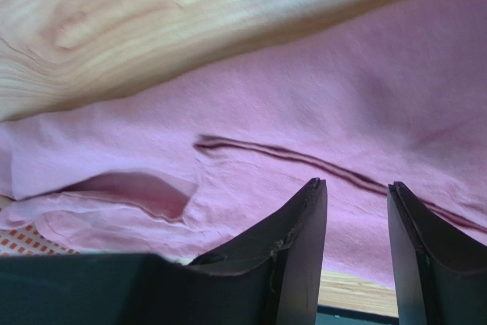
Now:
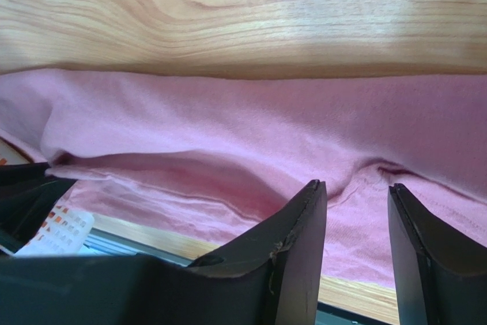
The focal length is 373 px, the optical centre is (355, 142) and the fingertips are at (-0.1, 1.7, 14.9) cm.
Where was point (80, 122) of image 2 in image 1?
[20, 161]
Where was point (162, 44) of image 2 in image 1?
[61, 87]
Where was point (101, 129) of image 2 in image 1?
[36, 164]
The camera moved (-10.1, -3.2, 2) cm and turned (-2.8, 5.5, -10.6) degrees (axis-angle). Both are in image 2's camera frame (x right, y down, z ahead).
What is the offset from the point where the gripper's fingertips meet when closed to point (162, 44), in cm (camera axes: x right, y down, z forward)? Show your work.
Match in image 1: (61, 87)
Lens distortion: small
With the camera's turn undone = (61, 87) rotated by (2.8, -5.5, 10.6) degrees = (13, 1)
Parallax in x = 13 - 162 = -149 px
Pixels from centre = 13 - 355 = -342 px
Depth = (focal length * move right - pixels from centre * move ahead) / parallax = (373 * (-10.1) - (-342) * 2) / (-149) = (-3767.3 - (-684)) / (-149) = -3083.3 / (-149) = 20.7 cm
Right of the camera ≈ -10.9 cm
Down from the camera ≈ -5.5 cm
Offset = (right, down, depth) - fingertips = (-10.9, -5.5, 20.7) - (-0.1, 1.7, 14.9) = (-10.8, -7.2, 5.8) cm
Would the fingertips close on that exact spot? no
